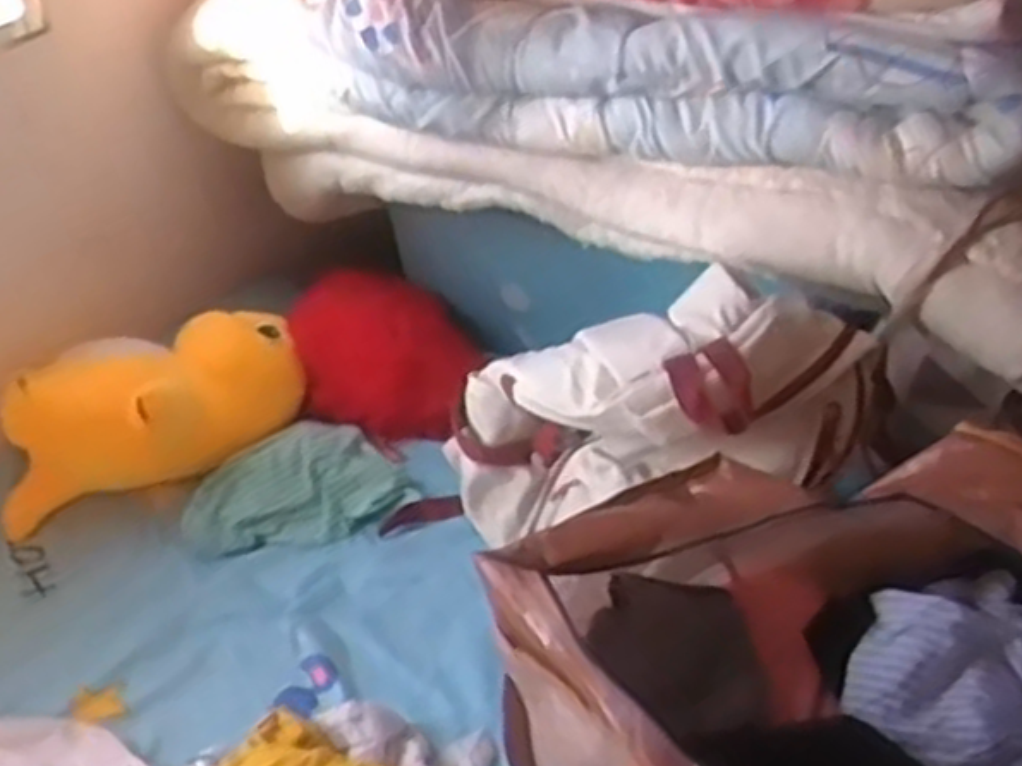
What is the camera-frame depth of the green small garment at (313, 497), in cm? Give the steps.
Edges: (189, 547), (382, 451)
Actual size parallel to the image plane ≈ 23.4 cm
Size in the image = √((382 − 189)² + (547 − 451)²) = 216 px
Focal length ≈ 1210 px
Distance from the camera = focal length × actual size / size in the image = 1210 × 23.4 / 216 = 131.1 cm
